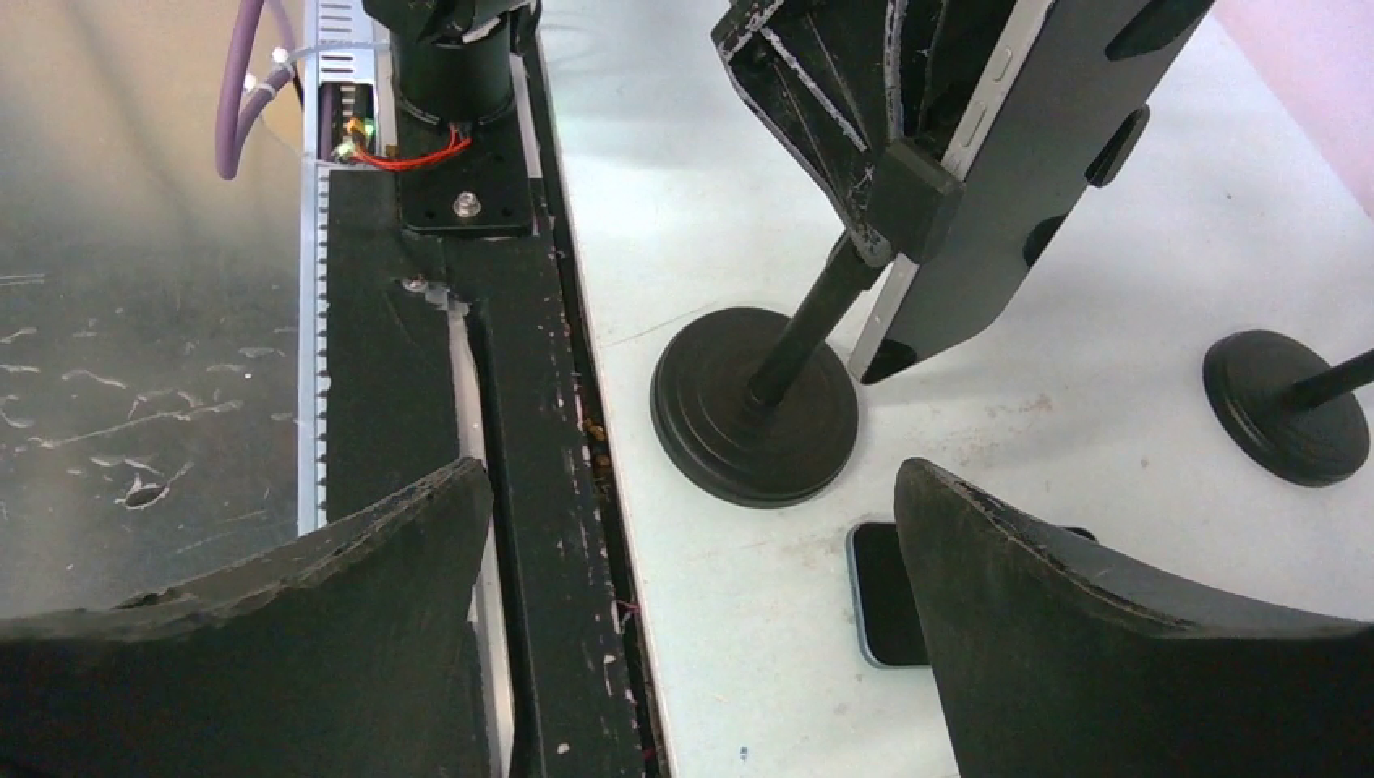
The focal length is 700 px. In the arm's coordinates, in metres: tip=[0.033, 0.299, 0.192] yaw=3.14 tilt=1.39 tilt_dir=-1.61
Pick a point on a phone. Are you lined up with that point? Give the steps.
Phone: at (885, 600)
Where the gripper would land if lowered straight down: (609, 628)
Gap right in the image ≈ 0.134 m
Gap up in the image ≈ 0.016 m
Image right, in the arm's axes = (cos(yaw), sin(yaw)) = (cos(3.14), sin(3.14)) = (-1.000, 0.002)
Image up, in the arm's axes = (-sin(yaw), cos(yaw)) = (-0.002, -1.000)
Move = gap right × image right + gap up × image up = 0.134 × (-1.000, 0.002) + 0.016 × (-0.002, -1.000) = (-0.134, -0.016) m
New position = tip + move = (0.033, 0.299) + (-0.134, -0.016) = (-0.101, 0.283) m
Distance to move = √((-0.134)² + (-0.016)²) = 0.135 m
Lined up (within 0.02 m)? 0.135 ≥ 0.02, so no
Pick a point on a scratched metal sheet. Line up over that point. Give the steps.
Scratched metal sheet: at (145, 247)
Where the gripper would land if lowered straight down: (609, 628)
Gap right in the image ≈ -0.234 m
Gap up in the image ≈ 0.167 m
Image right, in the arm's axes = (cos(yaw), sin(yaw)) = (cos(3.14), sin(3.14)) = (-1.000, 0.002)
Image up, in the arm's axes = (-sin(yaw), cos(yaw)) = (-0.002, -1.000)
Move = gap right × image right + gap up × image up = -0.234 × (-1.000, 0.002) + 0.167 × (-0.002, -1.000) = (0.234, -0.167) m
New position = tip + move = (0.033, 0.299) + (0.234, -0.167) = (0.267, 0.132) m
Distance to move = √(0.234² + (-0.167)²) = 0.287 m
Already lined up (within 0.02 m)? 0.287 ≥ 0.02, so no
